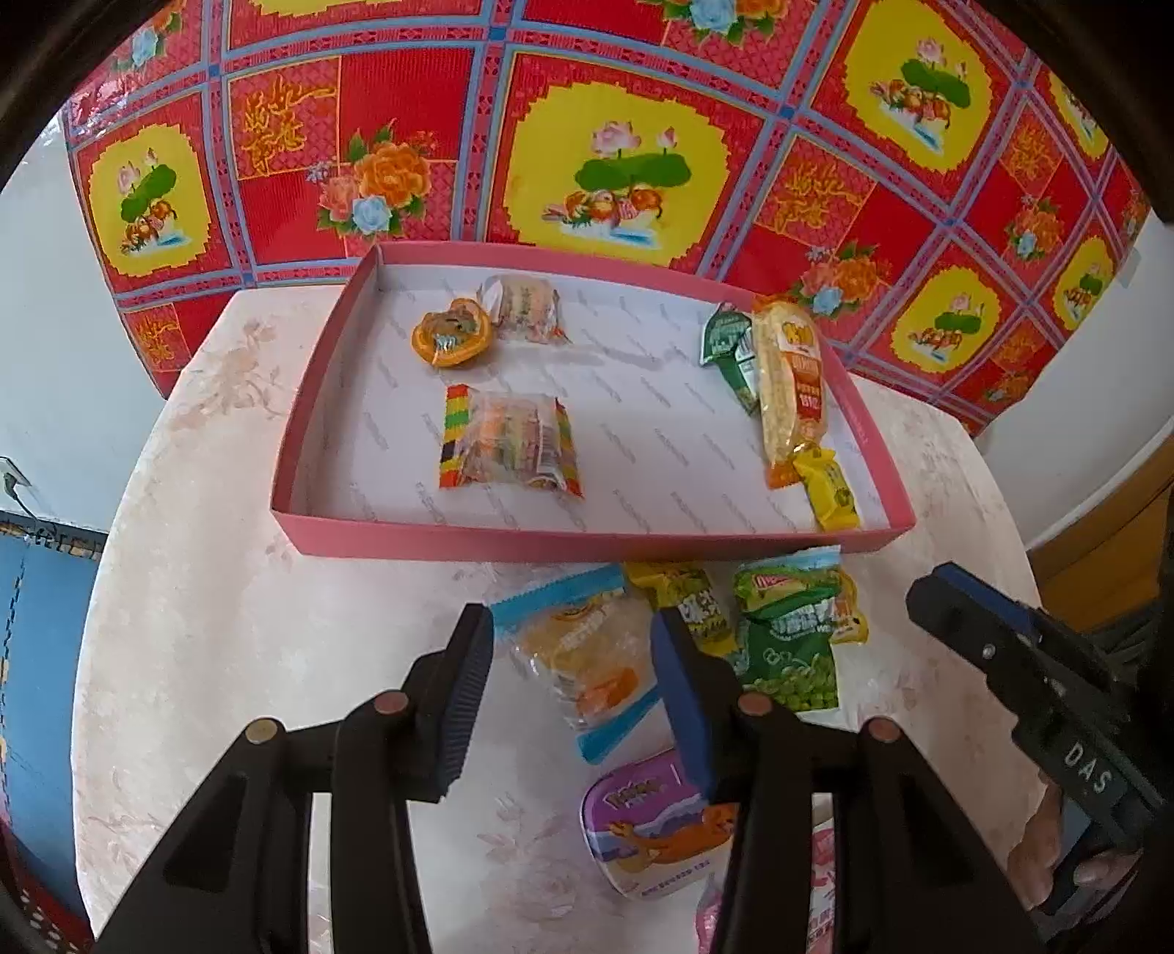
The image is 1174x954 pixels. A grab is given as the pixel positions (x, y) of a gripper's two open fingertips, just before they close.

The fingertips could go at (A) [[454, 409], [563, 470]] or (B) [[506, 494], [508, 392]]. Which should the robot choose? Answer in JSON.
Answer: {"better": "B", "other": "too_narrow"}

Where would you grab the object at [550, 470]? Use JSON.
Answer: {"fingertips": [[509, 385], [511, 505]]}

